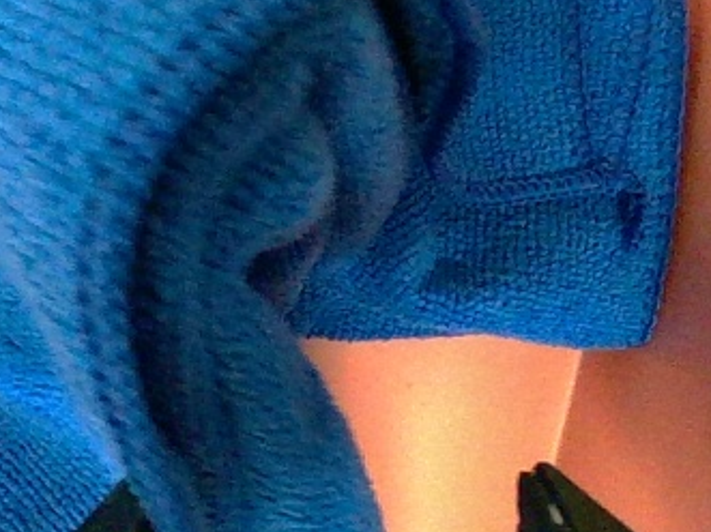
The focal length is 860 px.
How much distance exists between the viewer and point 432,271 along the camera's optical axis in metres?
0.161

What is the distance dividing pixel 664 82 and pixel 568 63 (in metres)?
0.021

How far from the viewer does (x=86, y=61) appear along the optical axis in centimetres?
7.1

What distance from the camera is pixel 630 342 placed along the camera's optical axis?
6.94 inches

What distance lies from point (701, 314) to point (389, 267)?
0.194 ft

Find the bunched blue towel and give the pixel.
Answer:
[215,181]

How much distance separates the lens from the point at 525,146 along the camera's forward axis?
16.7cm

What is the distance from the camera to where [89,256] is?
7.0cm

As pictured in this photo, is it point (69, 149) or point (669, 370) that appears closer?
point (69, 149)

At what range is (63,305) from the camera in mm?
72

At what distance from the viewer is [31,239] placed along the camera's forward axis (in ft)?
0.237

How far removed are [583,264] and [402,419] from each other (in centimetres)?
5.1

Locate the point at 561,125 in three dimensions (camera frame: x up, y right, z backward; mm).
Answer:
(27, 39, -170)

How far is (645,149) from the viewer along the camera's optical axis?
0.175m

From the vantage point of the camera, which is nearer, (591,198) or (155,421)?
(155,421)

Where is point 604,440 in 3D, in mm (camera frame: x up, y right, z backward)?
(-37, 51, -184)

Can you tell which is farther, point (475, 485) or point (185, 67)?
point (475, 485)
